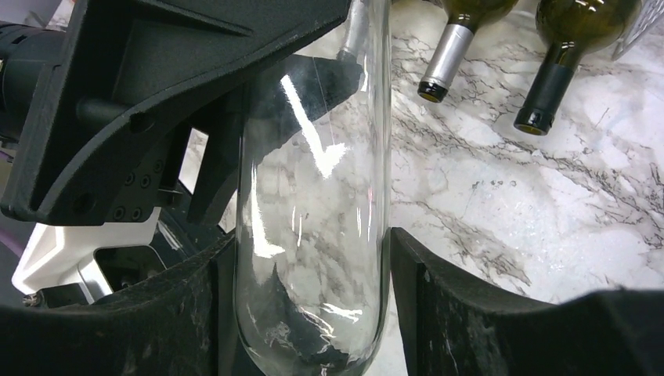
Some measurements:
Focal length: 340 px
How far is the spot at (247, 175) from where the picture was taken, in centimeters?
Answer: 13.2 cm, roughly.
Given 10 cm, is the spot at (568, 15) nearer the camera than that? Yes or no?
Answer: no
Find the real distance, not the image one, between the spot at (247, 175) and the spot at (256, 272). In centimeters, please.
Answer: My estimate is 3.7 cm.
